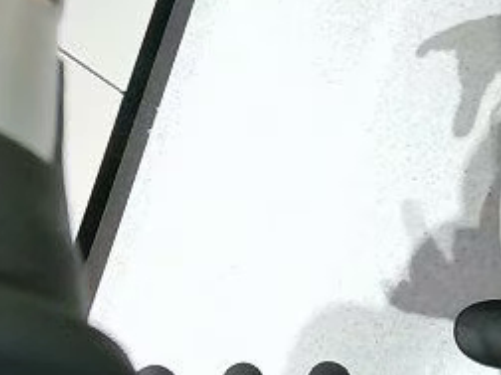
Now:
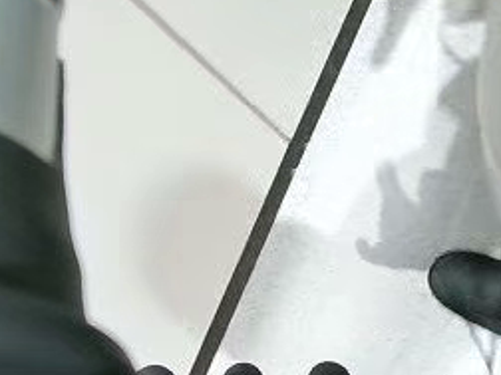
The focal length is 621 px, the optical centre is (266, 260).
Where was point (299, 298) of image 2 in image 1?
[158, 237]
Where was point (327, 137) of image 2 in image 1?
[172, 96]
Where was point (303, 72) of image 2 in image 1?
[123, 29]
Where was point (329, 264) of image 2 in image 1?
[182, 205]
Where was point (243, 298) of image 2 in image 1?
[111, 244]
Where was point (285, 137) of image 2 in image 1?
[118, 88]
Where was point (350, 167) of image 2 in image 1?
[194, 119]
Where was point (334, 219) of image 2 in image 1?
[184, 164]
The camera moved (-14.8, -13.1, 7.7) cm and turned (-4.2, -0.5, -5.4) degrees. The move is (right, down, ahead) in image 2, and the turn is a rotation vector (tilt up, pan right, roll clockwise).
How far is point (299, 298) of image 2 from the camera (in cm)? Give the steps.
Same point in image 1: (158, 237)
Lens distortion: small
With the camera's turn undone = (158, 237) rotated by (4.2, 0.5, 5.4) degrees = (168, 181)
Disparity in x = 168 - 299 = -131 px
Pixels from centre = 168 - 266 = -98 px
Depth = (focal length × move right - pixels from centre × move ahead) / disparity = (621 × (-14.8) - (-98) × 7.7) / (-131) = (-9190.8 - (-754.6)) / (-131) = -8436.2 / (-131) = 64.4 cm
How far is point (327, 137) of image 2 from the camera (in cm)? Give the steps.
Same point in image 1: (172, 96)
Lens distortion: small
With the camera's turn undone = (172, 96) rotated by (4.2, 0.5, 5.4) degrees = (194, 38)
Disparity in x = 194 - 327 = -133 px
Pixels from centre = 194 - 266 = -72 px
Depth = (focal length × move right - pixels from centre × move ahead) / disparity = (621 × (-14.8) - (-72) × 7.7) / (-133) = (-9190.8 - (-554.4)) / (-133) = -8636.4 / (-133) = 64.9 cm
